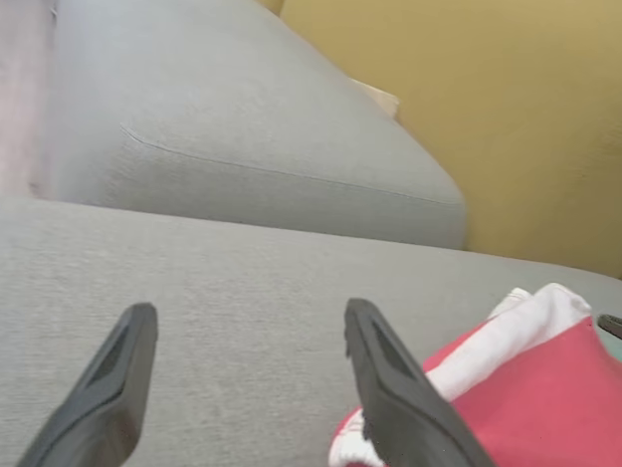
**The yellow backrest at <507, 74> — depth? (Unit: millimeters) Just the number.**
811

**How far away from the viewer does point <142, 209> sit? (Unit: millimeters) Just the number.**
510

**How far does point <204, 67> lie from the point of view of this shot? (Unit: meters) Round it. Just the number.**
0.68

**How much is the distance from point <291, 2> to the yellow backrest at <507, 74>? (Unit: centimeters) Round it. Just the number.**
87

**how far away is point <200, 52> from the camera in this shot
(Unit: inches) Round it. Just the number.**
29

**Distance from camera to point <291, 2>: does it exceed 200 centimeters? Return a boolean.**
false

